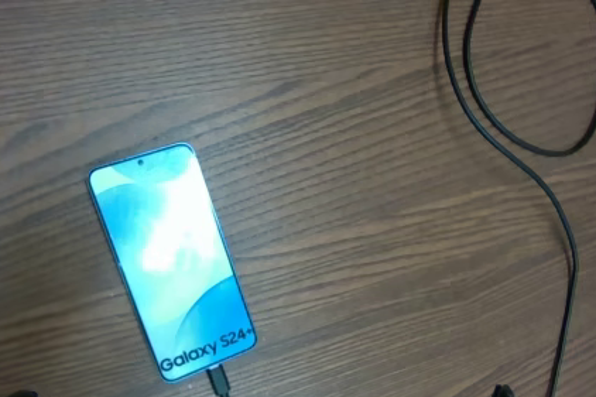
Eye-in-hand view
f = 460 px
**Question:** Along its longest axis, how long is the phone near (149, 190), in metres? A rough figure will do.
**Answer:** approx. 0.16 metres

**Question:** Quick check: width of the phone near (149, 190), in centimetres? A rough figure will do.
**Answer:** approx. 7 centimetres

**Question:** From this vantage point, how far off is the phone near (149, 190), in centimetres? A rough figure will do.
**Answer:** approx. 31 centimetres

